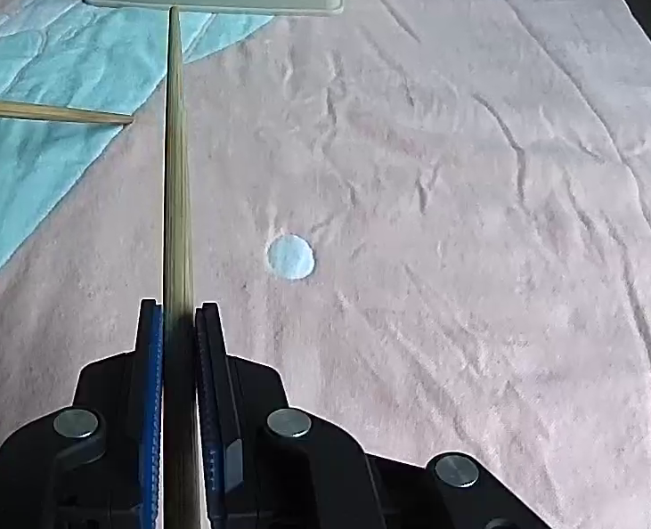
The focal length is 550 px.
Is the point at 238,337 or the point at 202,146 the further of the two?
the point at 202,146

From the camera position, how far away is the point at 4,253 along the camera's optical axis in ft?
0.681

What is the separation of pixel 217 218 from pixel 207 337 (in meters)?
0.134

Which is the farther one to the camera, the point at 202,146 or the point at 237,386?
the point at 202,146

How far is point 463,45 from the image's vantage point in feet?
1.093

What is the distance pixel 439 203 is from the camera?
0.247 m

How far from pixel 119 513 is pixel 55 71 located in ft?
0.996

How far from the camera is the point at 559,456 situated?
0.589 feet

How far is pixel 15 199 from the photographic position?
227 millimetres

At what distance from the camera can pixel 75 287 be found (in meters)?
0.203

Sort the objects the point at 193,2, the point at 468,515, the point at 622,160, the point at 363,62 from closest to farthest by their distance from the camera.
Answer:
the point at 468,515
the point at 622,160
the point at 363,62
the point at 193,2

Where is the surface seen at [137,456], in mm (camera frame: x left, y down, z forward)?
(25, 28, 72)

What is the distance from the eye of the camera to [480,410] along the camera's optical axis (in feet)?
0.620

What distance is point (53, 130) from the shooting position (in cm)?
25.5

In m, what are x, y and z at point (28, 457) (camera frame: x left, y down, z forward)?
(0.038, 0.028, 0.063)

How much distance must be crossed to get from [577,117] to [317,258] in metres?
0.191

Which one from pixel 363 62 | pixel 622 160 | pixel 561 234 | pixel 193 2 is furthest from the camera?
pixel 193 2

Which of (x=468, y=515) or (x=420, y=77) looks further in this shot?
(x=420, y=77)

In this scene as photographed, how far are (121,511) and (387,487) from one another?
0.123 feet

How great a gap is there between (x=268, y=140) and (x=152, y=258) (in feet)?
0.284

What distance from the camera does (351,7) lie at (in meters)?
0.354

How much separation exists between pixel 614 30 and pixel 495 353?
12.99 inches

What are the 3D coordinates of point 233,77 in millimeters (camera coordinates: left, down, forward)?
(50, -105, 294)
